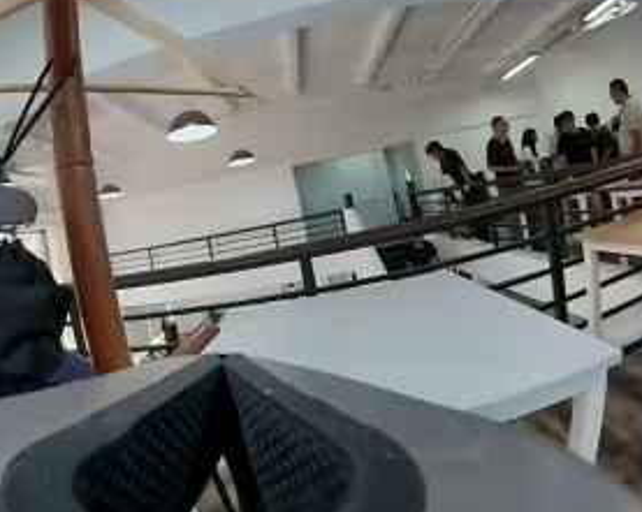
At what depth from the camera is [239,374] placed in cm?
10.2

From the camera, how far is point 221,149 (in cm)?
604.6

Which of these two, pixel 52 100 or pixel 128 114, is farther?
pixel 128 114

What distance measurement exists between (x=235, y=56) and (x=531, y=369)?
515.2 centimetres

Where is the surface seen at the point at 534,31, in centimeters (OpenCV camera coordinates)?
(344.6, -315.1, 451.2)

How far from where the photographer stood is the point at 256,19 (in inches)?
58.73

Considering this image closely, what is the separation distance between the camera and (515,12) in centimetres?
415.6

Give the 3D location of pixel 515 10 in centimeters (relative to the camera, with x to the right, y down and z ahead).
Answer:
(295.3, -321.4, 411.2)

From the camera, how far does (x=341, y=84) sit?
612.6 centimetres

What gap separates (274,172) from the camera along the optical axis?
6.458 meters

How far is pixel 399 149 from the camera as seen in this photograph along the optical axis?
6.454 m

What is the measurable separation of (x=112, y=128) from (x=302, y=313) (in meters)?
5.247

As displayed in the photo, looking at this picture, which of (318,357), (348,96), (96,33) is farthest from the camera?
(348,96)

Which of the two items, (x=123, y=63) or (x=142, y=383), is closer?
(x=142, y=383)

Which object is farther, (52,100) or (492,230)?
(492,230)

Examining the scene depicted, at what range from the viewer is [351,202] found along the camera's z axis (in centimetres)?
680.5

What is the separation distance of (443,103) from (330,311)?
6056 millimetres

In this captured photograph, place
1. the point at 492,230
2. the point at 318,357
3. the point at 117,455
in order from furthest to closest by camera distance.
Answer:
the point at 492,230 > the point at 318,357 > the point at 117,455

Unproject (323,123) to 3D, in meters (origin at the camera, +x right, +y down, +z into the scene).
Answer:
(0.110, -2.388, 6.177)

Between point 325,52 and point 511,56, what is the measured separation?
311.8 cm

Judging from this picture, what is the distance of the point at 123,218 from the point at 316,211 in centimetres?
374.5

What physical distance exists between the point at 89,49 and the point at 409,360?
2.100m

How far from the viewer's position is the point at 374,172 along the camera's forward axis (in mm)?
6776
